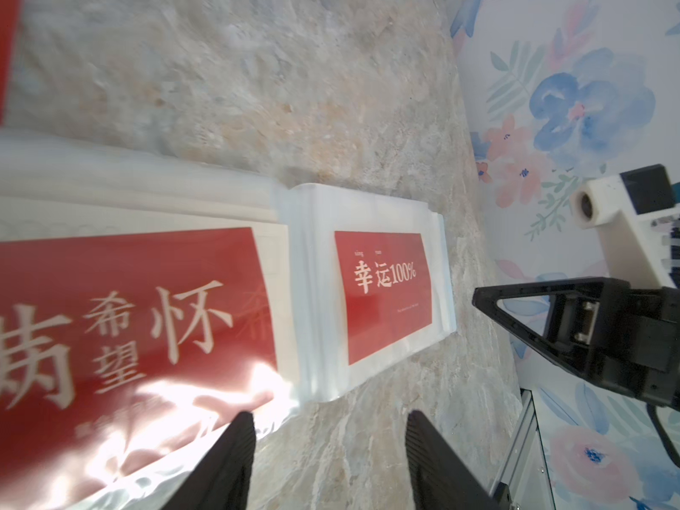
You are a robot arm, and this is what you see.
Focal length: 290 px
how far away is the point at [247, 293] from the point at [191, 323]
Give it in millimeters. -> Roughly 30 millimeters in a straight line.
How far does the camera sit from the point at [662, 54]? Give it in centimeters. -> 38.4 centimeters.
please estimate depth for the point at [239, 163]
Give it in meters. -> That's 0.190 meters.
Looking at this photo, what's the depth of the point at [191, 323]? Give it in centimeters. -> It's 13.0 centimeters away.
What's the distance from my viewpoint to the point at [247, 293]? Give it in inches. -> Approximately 5.9 inches.
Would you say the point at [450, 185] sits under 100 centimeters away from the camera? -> Yes
